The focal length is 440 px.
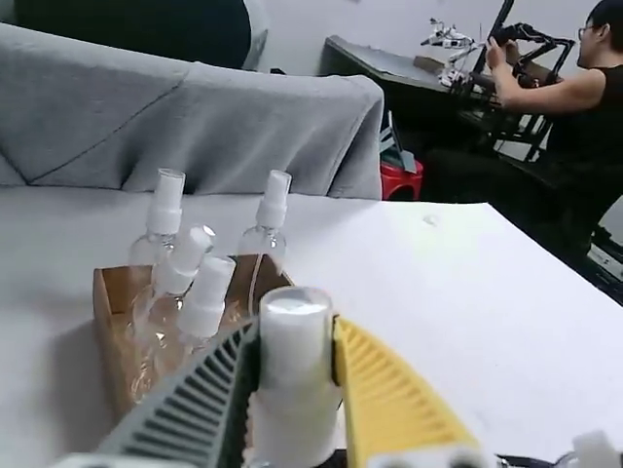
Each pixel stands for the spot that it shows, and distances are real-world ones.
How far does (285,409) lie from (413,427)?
0.047 meters

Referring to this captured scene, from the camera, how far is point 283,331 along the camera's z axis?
0.114 m

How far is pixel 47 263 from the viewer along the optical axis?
1.317 feet

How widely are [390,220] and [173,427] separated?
1.704 feet

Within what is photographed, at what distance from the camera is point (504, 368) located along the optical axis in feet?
1.329

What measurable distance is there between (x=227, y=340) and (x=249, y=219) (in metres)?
0.414

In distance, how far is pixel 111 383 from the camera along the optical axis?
1.015 ft

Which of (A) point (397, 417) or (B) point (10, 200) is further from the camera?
(B) point (10, 200)

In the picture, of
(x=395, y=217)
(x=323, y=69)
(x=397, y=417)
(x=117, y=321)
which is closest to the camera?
(x=397, y=417)

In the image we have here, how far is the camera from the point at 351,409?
9.1cm

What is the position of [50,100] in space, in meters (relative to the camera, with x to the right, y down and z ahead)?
(-0.230, -0.117, 0.386)

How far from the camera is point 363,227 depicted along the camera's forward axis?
55.4 centimetres

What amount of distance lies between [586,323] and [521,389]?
0.509ft

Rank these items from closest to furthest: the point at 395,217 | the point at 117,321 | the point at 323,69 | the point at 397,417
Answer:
the point at 397,417 < the point at 117,321 < the point at 395,217 < the point at 323,69

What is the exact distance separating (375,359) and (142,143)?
0.426 metres

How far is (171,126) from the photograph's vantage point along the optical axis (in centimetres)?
45.3

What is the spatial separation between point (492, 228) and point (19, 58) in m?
0.574

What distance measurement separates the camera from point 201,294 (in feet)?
0.801

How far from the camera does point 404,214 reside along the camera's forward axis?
0.603 metres

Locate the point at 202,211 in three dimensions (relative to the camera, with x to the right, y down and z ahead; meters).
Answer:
(-0.130, -0.029, 0.518)

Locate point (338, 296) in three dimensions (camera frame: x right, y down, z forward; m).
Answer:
(0.025, 0.061, 0.438)

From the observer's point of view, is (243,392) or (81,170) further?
(81,170)

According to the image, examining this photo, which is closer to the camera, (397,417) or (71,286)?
(397,417)
